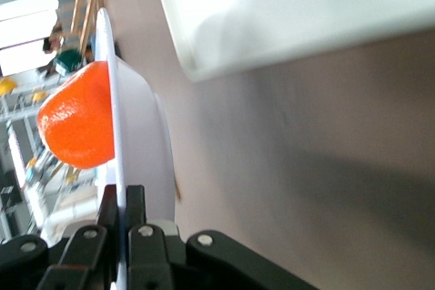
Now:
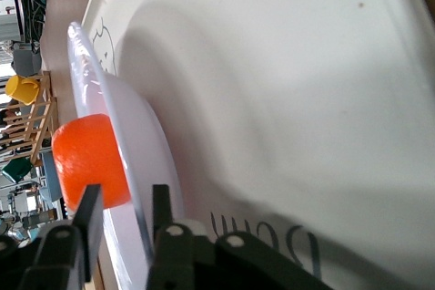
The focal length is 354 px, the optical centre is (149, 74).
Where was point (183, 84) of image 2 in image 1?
out of view
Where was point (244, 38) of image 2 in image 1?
out of view
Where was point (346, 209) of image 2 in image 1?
out of view
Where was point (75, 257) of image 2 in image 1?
on the gripper
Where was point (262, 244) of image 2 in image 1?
on the gripper
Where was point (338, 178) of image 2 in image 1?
out of view
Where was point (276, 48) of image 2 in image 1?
out of view
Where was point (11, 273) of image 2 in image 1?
on the gripper
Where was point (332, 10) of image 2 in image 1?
out of view
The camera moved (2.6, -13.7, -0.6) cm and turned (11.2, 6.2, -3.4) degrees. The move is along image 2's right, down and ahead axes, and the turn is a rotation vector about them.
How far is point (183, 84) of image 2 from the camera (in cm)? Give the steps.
In image 1: out of view, so can't triangulate
Estimated depth ≈ 19.4 cm
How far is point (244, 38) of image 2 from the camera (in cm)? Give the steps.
In image 1: out of view, so can't triangulate
Estimated depth ≈ 13.7 cm
